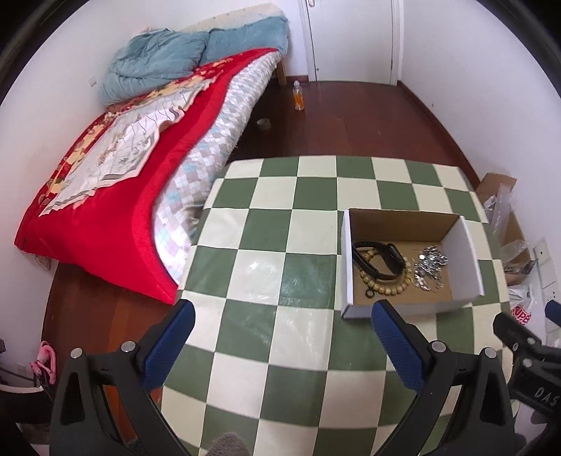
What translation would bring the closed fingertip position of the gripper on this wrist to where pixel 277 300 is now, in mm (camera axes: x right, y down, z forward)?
(-7, 50, 156)

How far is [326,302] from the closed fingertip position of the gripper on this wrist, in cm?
16.4

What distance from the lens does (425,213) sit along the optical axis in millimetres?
241

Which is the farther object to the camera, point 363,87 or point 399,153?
point 363,87

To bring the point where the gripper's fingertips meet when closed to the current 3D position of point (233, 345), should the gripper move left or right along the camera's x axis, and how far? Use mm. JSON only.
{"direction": "left", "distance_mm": 66}

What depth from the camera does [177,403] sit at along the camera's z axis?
0.706 ft

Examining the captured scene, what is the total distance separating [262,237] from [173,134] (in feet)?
1.465

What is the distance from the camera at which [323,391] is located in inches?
8.38

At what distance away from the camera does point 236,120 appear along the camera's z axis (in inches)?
24.38

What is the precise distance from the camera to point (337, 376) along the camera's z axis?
8.67 inches

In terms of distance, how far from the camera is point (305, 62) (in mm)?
1617

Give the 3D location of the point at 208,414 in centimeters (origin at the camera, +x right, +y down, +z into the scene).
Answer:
(-10.1, 24.2, 20.6)

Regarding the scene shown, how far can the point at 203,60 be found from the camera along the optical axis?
127.1cm

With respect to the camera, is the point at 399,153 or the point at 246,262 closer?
the point at 246,262

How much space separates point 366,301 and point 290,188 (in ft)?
0.775

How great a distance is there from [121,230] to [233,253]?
10.50 inches

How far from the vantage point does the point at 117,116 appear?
101.3 centimetres

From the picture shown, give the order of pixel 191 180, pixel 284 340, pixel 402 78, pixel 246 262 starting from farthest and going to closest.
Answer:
pixel 402 78
pixel 191 180
pixel 246 262
pixel 284 340

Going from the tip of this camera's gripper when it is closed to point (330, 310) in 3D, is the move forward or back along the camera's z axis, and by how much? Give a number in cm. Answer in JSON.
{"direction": "forward", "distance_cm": 13.7}

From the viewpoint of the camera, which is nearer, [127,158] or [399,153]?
[127,158]

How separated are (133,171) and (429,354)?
0.586 m

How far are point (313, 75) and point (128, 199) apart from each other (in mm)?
2191

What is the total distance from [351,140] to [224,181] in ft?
3.327

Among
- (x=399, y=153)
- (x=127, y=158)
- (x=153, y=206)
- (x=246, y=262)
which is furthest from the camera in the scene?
(x=399, y=153)

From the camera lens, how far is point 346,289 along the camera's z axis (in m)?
0.211

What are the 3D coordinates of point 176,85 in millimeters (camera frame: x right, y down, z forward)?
(-711, -1026, 1044)

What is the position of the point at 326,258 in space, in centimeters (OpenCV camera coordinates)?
(6.5, 3.0, 30.7)
